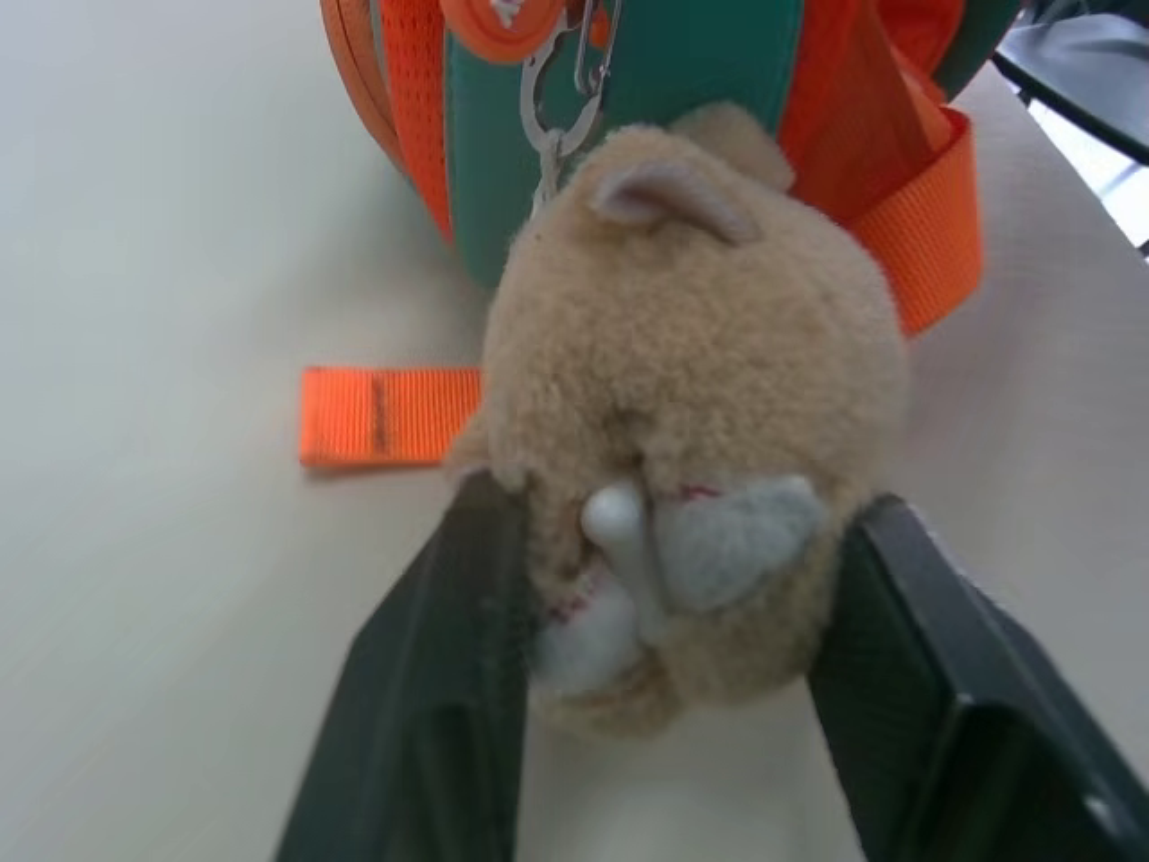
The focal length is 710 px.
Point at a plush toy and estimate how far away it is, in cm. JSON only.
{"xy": [695, 376], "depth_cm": 7.5}
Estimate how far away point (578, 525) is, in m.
0.081
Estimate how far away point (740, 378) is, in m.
0.074
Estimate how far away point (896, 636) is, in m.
0.065
